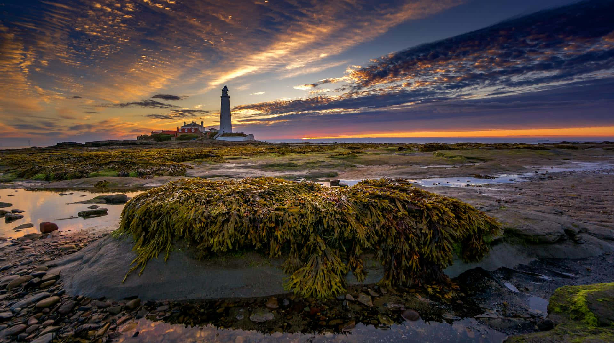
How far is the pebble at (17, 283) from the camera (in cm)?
364.8
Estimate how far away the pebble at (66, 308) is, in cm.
318.2
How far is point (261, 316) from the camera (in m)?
3.11
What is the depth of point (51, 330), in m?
2.81
